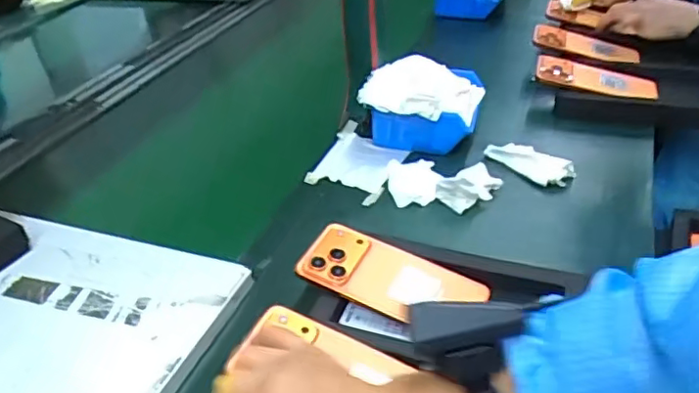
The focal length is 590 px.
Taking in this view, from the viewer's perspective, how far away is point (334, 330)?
47.5cm

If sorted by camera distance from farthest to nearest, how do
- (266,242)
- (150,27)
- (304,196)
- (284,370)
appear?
(150,27), (304,196), (266,242), (284,370)

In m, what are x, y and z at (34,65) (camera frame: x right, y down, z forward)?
(-1.288, -0.539, 2.405)

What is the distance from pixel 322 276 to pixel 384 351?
0.090m

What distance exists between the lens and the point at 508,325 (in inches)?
13.47

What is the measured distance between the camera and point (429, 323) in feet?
1.141

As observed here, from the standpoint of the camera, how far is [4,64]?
7.270 feet

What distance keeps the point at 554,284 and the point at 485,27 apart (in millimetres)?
759

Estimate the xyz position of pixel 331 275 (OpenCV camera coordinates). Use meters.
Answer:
(-0.016, 0.070, 0.519)

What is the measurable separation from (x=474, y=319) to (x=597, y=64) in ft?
2.190

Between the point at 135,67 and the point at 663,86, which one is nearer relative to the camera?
the point at 663,86

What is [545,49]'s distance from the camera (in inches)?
35.51

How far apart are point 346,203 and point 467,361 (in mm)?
343

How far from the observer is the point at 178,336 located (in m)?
0.498

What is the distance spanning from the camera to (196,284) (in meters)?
0.546

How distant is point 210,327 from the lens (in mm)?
505

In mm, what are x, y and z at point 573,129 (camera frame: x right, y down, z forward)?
(299, -90, 786)

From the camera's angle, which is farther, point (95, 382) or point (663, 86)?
point (663, 86)

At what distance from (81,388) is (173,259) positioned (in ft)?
0.493

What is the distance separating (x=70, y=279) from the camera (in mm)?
573

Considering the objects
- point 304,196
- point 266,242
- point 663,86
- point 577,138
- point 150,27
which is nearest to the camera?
point 266,242

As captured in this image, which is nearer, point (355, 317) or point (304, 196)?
point (355, 317)

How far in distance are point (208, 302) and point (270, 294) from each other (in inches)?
2.97
